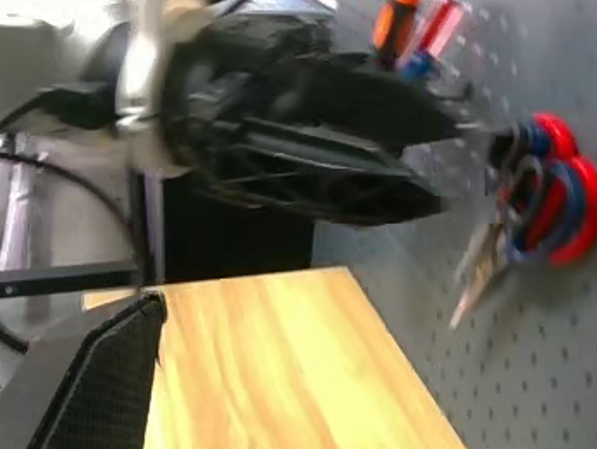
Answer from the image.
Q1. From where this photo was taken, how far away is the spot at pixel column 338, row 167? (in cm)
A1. About 21.4 cm.

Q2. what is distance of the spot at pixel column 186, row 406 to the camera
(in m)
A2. About 0.552 m.

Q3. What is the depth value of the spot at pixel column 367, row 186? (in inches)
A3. About 8.4 in.

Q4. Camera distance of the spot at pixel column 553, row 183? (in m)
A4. About 0.355 m.

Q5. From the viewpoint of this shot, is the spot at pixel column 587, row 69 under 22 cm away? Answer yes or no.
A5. No.

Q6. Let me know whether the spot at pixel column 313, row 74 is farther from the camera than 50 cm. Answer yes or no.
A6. No.

